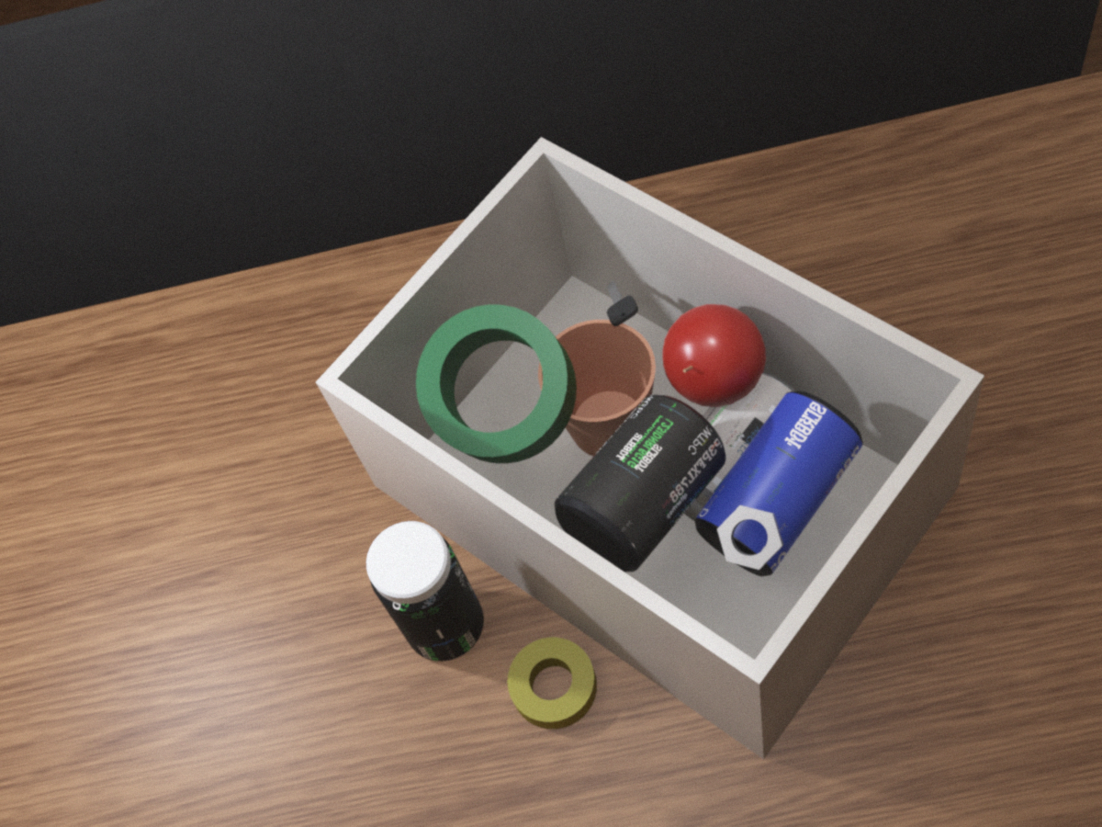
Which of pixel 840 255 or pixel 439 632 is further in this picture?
pixel 840 255

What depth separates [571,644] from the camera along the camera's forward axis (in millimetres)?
1069

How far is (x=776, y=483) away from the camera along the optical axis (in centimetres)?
99.8

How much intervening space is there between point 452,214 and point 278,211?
7.49 inches

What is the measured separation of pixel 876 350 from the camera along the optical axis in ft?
3.290

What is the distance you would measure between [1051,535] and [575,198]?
0.440 m

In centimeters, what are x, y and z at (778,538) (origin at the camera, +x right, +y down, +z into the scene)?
(15.1, 8.3, 96.4)

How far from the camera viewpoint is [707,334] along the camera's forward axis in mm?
1038

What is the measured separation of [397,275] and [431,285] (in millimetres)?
215

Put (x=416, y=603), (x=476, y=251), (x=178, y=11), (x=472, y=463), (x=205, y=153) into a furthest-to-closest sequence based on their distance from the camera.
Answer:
(x=205, y=153) > (x=178, y=11) > (x=472, y=463) > (x=476, y=251) > (x=416, y=603)

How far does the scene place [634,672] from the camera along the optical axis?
1.072 m

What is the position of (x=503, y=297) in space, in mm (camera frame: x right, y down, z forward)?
(-38, -94, 1168)

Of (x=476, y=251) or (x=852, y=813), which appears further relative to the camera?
(x=476, y=251)

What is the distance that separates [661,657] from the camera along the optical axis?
3.252 feet

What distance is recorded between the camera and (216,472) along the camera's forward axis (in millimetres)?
1207

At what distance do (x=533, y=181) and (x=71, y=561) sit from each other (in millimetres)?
489

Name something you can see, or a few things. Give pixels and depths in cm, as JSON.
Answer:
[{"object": "can", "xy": [783, 475], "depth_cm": 100.0}]

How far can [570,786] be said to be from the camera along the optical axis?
40.88 inches
